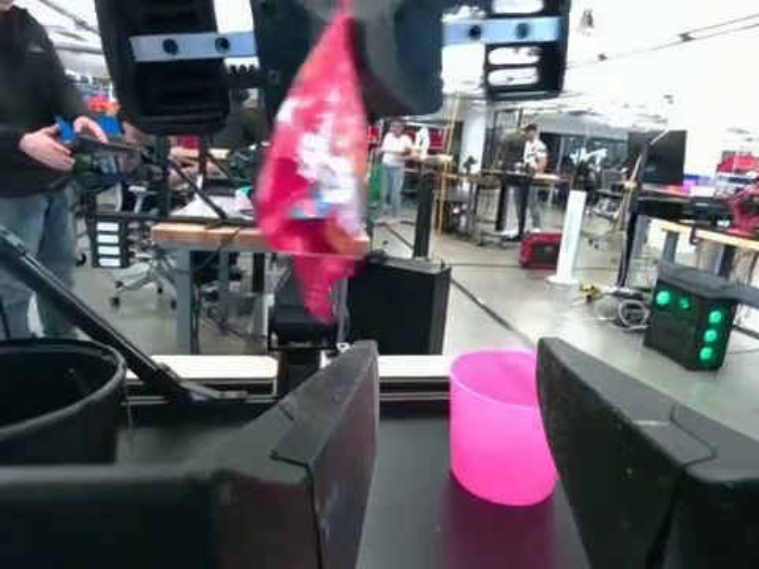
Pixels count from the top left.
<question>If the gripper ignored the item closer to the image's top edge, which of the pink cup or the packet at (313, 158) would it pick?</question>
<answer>The pink cup</answer>
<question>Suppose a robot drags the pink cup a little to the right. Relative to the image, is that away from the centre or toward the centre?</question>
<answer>Away from the centre</answer>
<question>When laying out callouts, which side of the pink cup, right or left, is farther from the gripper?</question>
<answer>Right</answer>
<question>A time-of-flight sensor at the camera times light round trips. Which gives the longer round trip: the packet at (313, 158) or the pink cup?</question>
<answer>The pink cup</answer>
